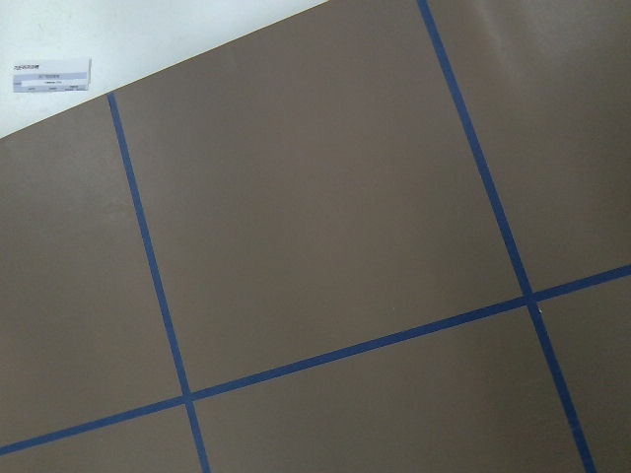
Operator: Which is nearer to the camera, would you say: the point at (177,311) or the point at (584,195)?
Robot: The point at (584,195).
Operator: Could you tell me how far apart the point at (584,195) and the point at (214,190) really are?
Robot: Approximately 41.5 cm.
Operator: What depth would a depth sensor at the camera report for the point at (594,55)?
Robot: Approximately 48.9 cm.
